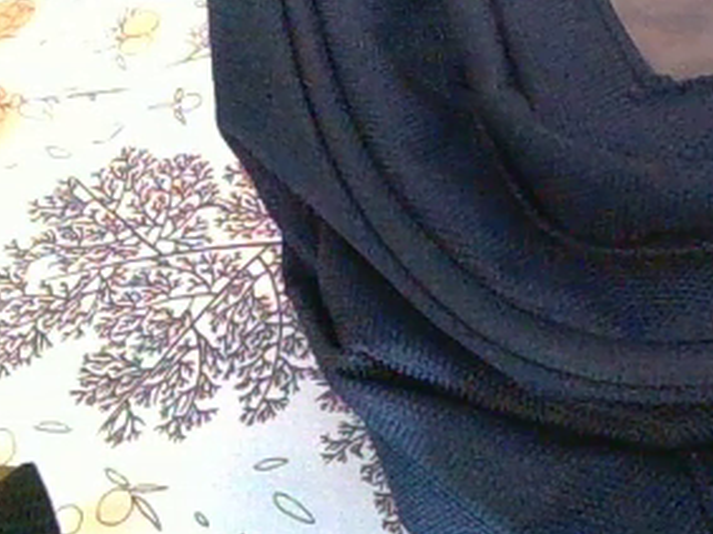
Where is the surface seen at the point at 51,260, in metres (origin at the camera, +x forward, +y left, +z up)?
(0.225, 0.065, 0.002)

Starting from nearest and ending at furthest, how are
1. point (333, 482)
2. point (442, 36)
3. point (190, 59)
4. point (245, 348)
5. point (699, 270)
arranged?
1. point (699, 270)
2. point (442, 36)
3. point (333, 482)
4. point (245, 348)
5. point (190, 59)

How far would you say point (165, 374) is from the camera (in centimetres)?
20.0

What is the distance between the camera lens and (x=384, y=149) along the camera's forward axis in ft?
0.406

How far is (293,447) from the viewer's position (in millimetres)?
183

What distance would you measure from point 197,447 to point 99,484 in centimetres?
1.9

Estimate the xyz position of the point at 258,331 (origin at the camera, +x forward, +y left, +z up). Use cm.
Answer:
(19.9, 1.8, -1.2)

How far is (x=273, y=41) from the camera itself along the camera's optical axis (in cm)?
13.8

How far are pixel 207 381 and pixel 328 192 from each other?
82mm

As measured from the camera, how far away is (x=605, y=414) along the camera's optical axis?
11.2cm

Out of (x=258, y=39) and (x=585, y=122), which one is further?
(x=258, y=39)

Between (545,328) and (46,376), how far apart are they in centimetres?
12.8

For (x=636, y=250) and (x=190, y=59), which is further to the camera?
(x=190, y=59)

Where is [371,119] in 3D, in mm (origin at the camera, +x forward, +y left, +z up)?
(126, -2, 19)

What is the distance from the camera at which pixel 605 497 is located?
11.1 cm

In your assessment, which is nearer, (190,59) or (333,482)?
(333,482)

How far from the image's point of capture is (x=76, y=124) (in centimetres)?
24.7

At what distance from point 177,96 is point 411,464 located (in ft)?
0.476

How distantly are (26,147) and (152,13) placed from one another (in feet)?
0.157

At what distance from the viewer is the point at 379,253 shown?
12.0 cm

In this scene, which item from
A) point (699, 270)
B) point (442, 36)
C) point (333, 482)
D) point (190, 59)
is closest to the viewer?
point (699, 270)

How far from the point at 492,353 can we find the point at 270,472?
8.0cm

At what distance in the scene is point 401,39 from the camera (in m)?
0.134
